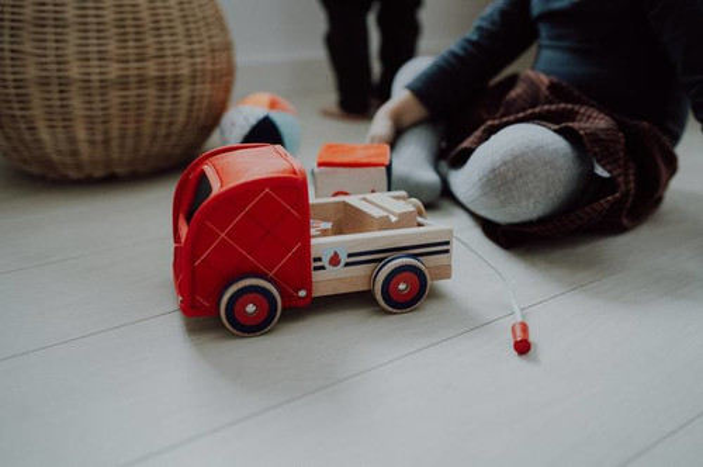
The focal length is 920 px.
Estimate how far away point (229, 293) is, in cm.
84.8
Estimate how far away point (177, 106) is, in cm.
120.0
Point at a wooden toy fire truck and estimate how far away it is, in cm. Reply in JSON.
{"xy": [291, 241], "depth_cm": 85.9}
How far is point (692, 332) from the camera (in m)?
0.872
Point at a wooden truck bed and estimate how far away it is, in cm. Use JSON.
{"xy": [371, 241], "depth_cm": 88.8}
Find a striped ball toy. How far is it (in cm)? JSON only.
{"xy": [262, 121], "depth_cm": 117.5}
